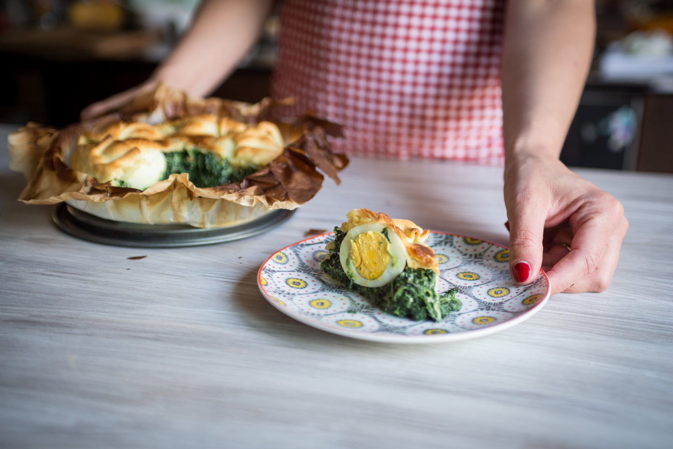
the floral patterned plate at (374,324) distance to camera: 53.1 cm
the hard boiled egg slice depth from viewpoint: 56.4 cm
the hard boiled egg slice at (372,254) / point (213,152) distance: 24.4 cm
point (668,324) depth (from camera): 56.0 cm
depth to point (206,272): 63.1 cm
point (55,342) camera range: 53.0 cm
